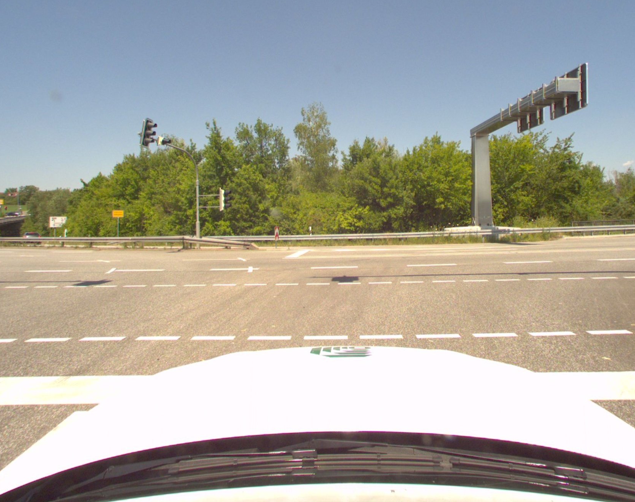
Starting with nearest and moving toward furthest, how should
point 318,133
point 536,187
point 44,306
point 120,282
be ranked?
point 44,306
point 120,282
point 536,187
point 318,133

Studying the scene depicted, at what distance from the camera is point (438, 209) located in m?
28.9

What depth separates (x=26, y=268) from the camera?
13650 millimetres

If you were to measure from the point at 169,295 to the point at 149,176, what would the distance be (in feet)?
118

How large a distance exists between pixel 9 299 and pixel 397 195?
22047 mm

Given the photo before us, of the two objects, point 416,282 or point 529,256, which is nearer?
point 416,282

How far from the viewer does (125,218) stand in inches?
1446

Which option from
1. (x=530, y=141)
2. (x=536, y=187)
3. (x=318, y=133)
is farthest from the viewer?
(x=318, y=133)

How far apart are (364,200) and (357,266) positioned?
16.2m

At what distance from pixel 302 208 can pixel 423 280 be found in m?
22.3

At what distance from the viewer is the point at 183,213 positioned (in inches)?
1245

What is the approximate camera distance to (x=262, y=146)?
114ft

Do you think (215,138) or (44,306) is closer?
(44,306)

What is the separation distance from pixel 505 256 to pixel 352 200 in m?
15.7

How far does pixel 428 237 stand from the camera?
24.8m

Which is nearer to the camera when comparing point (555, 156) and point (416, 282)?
point (416, 282)

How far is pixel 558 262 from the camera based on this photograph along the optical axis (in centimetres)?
1070

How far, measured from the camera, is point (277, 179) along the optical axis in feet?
116

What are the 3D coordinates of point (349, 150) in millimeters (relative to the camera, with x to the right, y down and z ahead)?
(2909, -8654, 31379)

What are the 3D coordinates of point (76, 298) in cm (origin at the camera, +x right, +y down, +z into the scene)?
(-456, 87, 747)

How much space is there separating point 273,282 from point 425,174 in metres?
19.8

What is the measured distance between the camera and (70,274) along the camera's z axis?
11.4 m

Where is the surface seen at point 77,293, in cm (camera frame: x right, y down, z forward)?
(-497, 83, 814)
